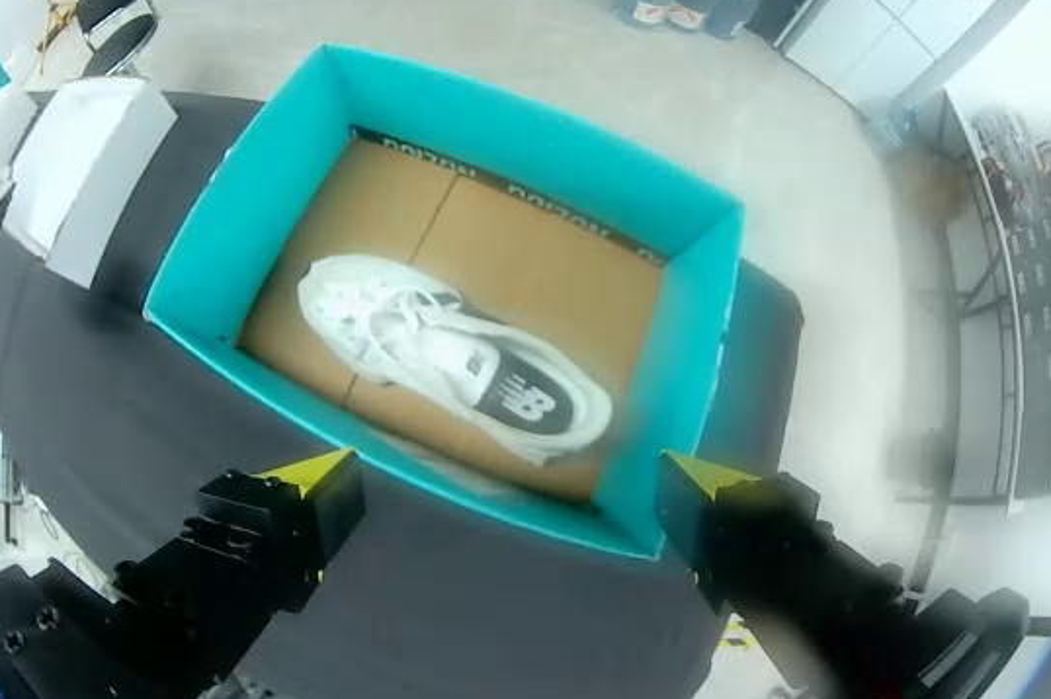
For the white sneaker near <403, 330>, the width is 74 millimetres.
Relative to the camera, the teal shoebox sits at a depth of 351 millimetres.
